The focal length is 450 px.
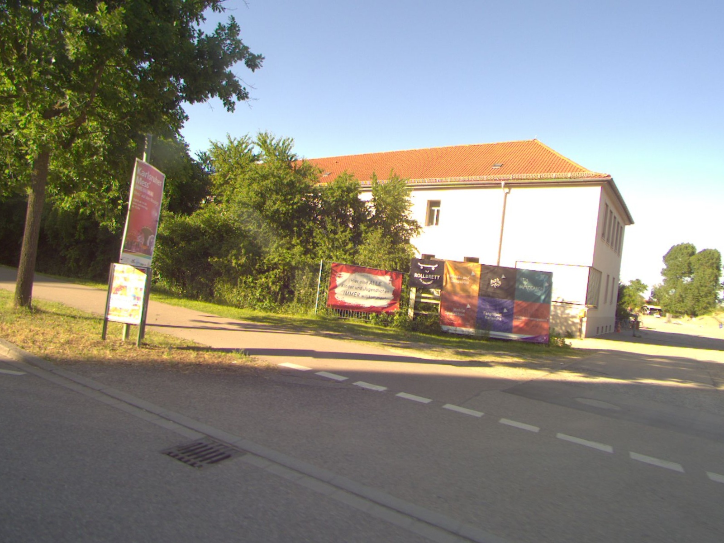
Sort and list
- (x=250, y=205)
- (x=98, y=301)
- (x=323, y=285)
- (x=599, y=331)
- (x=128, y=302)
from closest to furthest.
(x=128, y=302) → (x=98, y=301) → (x=323, y=285) → (x=250, y=205) → (x=599, y=331)

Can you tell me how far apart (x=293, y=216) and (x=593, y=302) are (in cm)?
1779

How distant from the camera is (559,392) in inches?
317

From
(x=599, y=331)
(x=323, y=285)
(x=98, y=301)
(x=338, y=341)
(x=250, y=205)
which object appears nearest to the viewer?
(x=338, y=341)

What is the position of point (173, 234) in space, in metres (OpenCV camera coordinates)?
(-7.87, -1.50, 18.60)

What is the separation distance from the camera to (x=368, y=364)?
8.27 m

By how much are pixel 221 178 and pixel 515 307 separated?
14.1 m

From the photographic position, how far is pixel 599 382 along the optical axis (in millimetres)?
9740

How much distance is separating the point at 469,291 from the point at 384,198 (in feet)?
22.5

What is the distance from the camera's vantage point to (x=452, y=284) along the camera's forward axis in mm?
15986

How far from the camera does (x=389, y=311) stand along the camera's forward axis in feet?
51.4

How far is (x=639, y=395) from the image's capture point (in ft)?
28.6

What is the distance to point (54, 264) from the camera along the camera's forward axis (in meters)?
23.8

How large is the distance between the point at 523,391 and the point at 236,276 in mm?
11141

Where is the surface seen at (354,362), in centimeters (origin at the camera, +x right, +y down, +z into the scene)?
(-13, 163, 829)

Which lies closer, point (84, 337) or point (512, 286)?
point (84, 337)

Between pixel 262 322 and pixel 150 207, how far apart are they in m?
6.01

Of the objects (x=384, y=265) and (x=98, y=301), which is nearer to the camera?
(x=98, y=301)

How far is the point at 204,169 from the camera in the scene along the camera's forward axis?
26.6 metres

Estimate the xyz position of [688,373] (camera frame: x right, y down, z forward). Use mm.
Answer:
(10197, 3055, 13978)

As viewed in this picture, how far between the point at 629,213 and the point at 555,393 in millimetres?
28621

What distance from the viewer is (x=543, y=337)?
15950 mm
